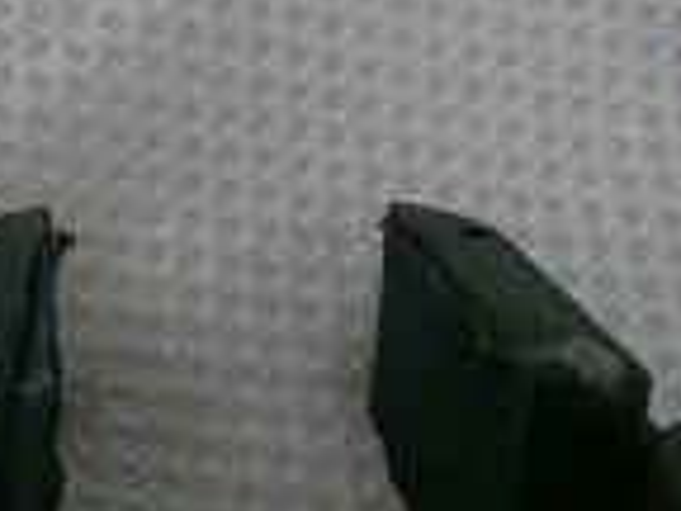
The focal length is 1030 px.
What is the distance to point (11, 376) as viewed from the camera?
72 mm

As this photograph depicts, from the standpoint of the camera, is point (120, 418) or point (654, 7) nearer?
point (120, 418)

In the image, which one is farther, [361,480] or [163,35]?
[163,35]

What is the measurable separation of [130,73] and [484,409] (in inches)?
2.47

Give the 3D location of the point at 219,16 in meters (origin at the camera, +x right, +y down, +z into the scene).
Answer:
(-0.015, -0.029, 0.123)

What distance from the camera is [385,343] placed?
3.71 inches

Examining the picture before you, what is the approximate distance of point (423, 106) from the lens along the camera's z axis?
0.371ft

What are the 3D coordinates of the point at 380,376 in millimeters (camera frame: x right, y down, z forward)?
(3, 11, 95)

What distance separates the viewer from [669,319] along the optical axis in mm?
109

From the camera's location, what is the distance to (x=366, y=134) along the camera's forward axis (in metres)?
0.106

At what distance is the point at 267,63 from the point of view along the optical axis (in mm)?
121

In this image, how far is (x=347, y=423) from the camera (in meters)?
0.099

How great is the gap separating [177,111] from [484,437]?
57 millimetres

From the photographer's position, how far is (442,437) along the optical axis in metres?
0.085

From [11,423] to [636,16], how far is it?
96 mm

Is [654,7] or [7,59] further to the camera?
[654,7]

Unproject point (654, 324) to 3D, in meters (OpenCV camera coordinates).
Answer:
(0.030, 0.007, 0.108)

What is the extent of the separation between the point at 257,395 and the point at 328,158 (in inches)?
0.97

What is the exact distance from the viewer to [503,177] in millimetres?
108

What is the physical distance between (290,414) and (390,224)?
0.067 ft
